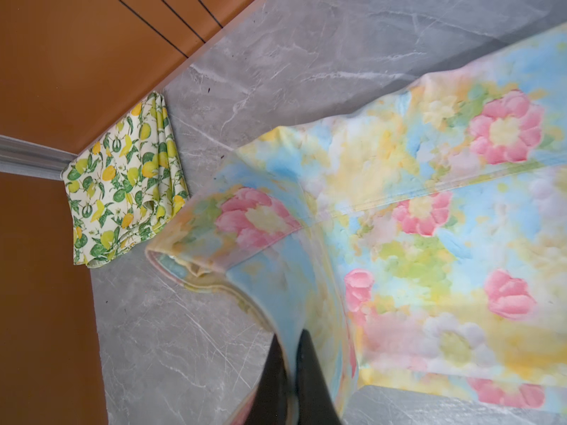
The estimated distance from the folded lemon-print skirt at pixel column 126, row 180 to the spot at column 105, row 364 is 27.3 cm.
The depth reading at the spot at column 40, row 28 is 29.7 cm.
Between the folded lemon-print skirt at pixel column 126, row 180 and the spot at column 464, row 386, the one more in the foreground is the spot at column 464, row 386.
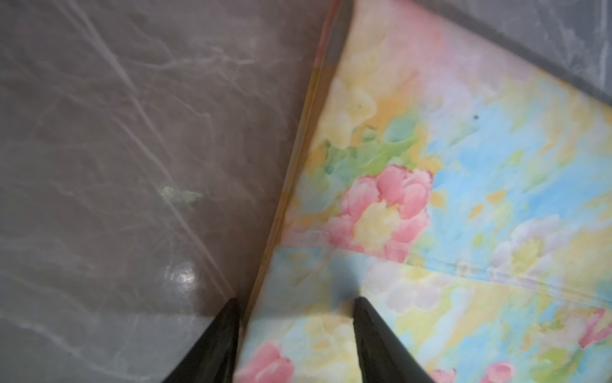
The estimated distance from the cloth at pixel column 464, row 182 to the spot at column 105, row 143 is 13.1 cm.
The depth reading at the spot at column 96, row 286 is 8.2 cm.
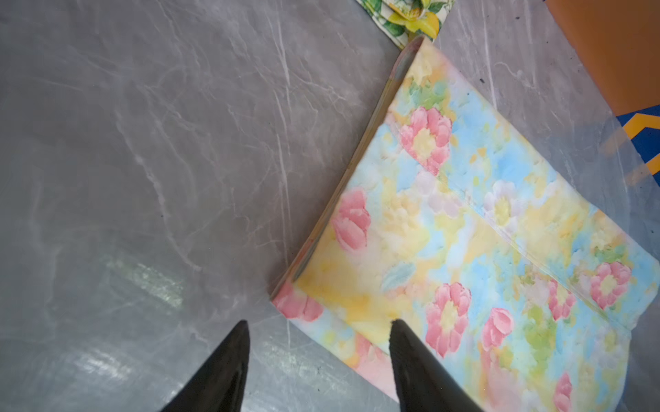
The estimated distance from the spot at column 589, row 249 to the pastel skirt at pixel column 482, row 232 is 15.4 cm.
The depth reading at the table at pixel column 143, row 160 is 11.7 cm.
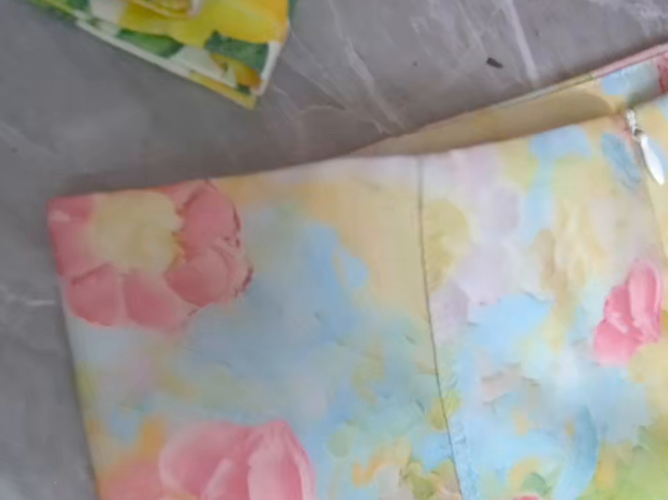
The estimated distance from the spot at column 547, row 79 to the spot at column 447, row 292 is 7.8 cm.
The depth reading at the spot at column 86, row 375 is 14.7 cm.
